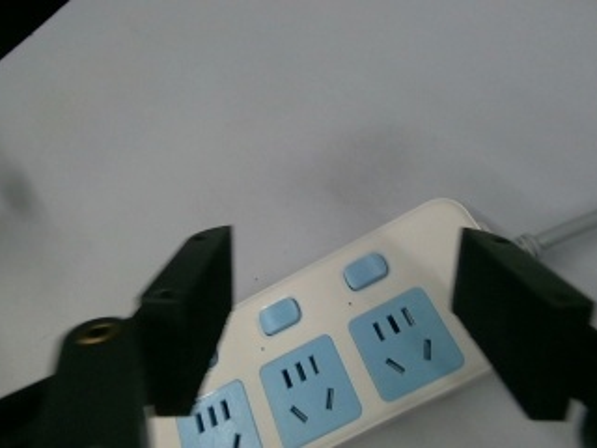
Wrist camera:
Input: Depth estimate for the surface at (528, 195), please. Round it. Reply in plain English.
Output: The surface at (528, 195) lies at roughly 19 centimetres from the camera.
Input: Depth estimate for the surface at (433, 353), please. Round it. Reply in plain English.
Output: The surface at (433, 353) lies at roughly 15 centimetres from the camera.
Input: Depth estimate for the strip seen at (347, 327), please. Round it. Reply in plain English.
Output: The strip seen at (347, 327) lies at roughly 16 centimetres from the camera.
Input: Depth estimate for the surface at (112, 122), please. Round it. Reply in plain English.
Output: The surface at (112, 122) lies at roughly 32 centimetres from the camera.
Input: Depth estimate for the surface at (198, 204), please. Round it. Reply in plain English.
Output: The surface at (198, 204) lies at roughly 26 centimetres from the camera.
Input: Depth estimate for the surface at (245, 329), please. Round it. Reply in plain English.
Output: The surface at (245, 329) lies at roughly 18 centimetres from the camera.
